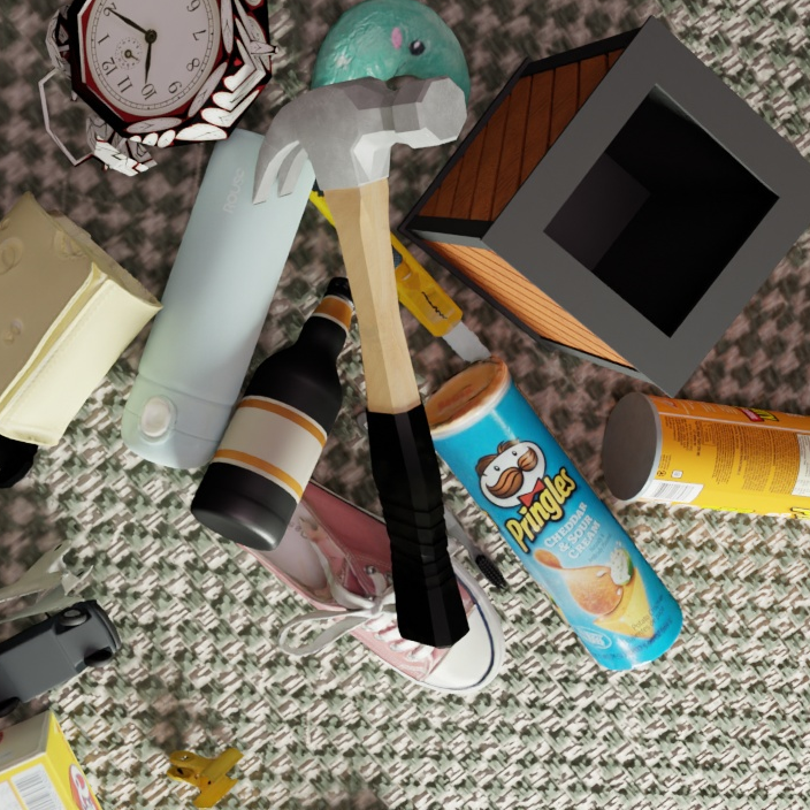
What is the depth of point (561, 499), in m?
0.676
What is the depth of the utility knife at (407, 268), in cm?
70.1
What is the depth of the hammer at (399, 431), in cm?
59.7
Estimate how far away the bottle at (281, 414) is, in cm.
66.2
